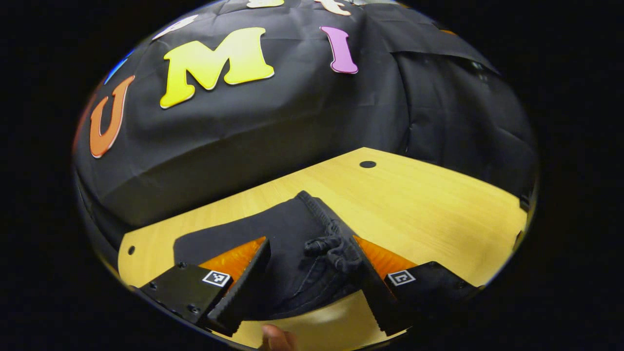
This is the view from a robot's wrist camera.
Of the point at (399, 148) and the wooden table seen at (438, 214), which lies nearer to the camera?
the wooden table seen at (438, 214)
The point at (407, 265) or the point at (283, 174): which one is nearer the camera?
the point at (407, 265)
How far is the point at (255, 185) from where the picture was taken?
~446 mm
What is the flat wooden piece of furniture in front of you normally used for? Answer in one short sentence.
It is normally used as a surface for putting things on or working at.
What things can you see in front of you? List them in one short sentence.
I can see a dark folded cloth item with a drawstring, a light wooden table, black fabric with colourful letters on it, a fingertip, and my gripper's fingers.
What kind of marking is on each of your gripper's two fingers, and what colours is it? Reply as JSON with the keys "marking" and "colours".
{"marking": "square fiducial tag", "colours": ["black", "white"]}
